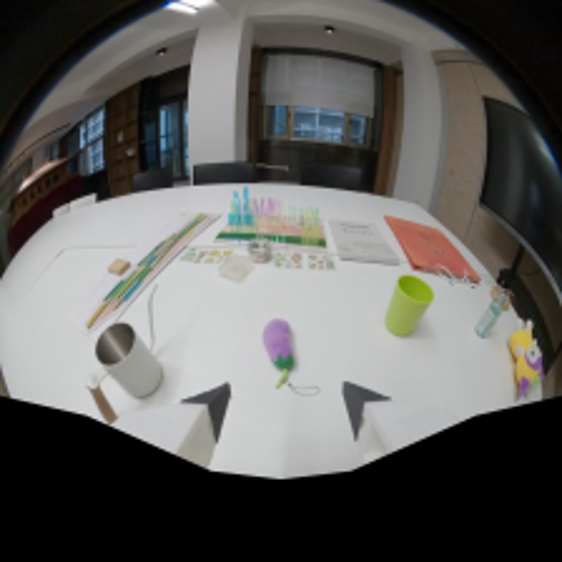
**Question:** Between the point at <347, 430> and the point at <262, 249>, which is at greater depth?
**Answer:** My answer is the point at <262, 249>.

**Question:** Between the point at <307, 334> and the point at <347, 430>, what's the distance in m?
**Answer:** I'd say 0.166m.

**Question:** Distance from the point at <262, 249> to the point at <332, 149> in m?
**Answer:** I get 4.436m.

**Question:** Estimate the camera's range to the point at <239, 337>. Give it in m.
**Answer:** 0.336m from the camera.

